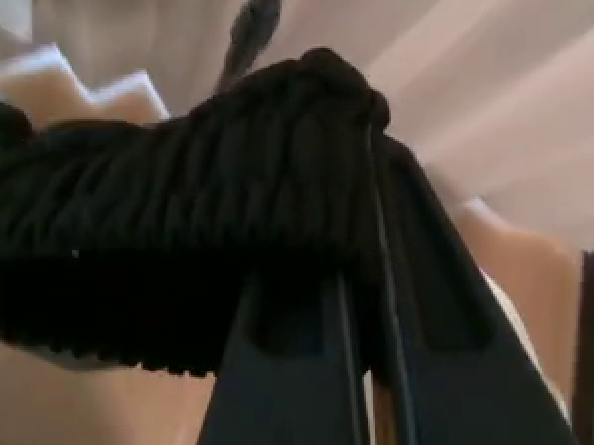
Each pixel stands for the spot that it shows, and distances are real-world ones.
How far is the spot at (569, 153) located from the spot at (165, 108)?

about 782 mm

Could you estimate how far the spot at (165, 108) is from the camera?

about 1331 mm

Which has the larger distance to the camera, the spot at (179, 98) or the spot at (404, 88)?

the spot at (179, 98)

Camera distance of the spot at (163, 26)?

about 1056 mm

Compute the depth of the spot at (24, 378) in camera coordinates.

about 1167 mm

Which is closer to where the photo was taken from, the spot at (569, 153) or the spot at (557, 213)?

the spot at (569, 153)

